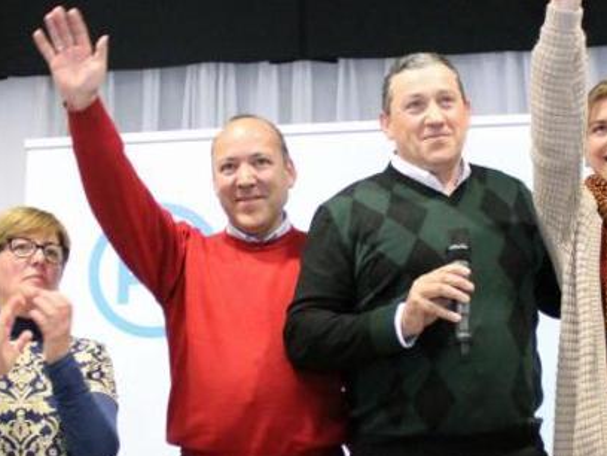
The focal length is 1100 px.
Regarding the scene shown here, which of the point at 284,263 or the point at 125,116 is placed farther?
the point at 125,116

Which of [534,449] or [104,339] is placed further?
[104,339]

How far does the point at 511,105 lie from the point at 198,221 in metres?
1.52

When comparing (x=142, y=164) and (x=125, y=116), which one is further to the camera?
(x=125, y=116)

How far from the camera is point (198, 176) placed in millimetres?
3321

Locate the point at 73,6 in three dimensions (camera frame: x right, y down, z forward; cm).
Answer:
(-89, -86, 436)

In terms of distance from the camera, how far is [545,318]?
3107 mm

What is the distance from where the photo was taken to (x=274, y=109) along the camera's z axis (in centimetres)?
436

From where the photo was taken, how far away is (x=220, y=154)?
2212mm

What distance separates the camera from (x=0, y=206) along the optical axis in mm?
4435

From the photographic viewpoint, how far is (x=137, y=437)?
124 inches

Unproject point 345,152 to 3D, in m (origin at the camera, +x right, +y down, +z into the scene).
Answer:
(0.13, -0.22, 3.26)

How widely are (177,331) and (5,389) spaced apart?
34 cm

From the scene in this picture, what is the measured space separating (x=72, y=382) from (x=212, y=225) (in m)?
1.37

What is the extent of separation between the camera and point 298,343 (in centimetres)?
191

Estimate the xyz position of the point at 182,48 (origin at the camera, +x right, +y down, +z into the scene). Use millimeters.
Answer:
(-464, -687, 4275)

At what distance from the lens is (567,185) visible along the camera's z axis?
1.95 meters

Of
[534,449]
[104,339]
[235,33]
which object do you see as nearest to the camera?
[534,449]

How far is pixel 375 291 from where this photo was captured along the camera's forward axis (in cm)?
193

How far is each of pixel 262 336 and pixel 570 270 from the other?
1.91ft

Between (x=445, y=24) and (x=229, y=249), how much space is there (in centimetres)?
215

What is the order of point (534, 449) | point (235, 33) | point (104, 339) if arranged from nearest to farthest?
point (534, 449), point (104, 339), point (235, 33)

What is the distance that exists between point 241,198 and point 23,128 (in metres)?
2.59
